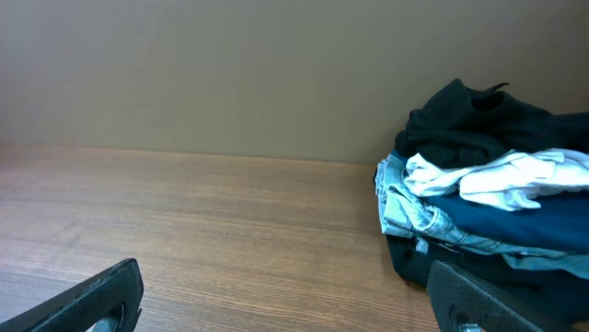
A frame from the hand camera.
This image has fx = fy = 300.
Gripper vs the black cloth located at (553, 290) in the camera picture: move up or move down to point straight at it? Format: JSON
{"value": "down"}
